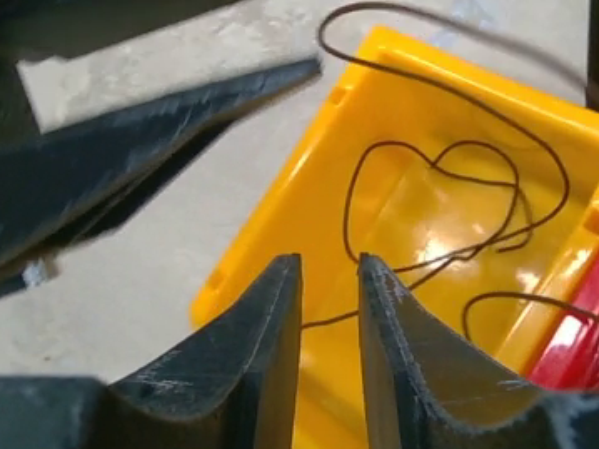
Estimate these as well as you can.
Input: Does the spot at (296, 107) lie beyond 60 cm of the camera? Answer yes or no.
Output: no
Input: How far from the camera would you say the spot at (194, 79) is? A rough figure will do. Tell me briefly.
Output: 41 cm from the camera.
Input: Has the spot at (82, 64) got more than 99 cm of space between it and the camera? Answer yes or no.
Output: no
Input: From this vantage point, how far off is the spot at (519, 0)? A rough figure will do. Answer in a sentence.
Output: It's roughly 33 cm from the lens.
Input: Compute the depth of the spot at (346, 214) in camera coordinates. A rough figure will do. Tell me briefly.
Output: Depth: 30 cm.
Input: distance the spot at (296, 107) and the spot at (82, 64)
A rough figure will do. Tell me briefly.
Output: roughly 19 cm
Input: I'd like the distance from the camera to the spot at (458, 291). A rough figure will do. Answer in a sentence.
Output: I'd say 30 cm.
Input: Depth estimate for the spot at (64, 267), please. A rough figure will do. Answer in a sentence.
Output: It's roughly 42 cm from the lens.
